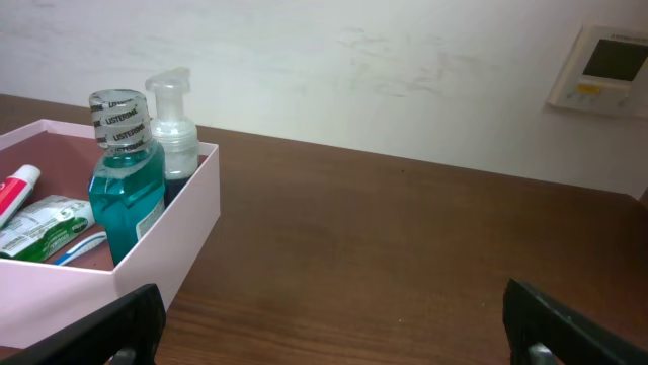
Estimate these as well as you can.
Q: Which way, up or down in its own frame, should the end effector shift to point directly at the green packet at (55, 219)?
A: Shift down.
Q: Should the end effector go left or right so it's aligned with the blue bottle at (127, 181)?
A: Easy: left.
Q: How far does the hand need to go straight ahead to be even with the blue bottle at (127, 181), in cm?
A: It's 11.6 centimetres.
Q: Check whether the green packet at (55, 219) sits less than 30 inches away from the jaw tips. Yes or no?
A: yes
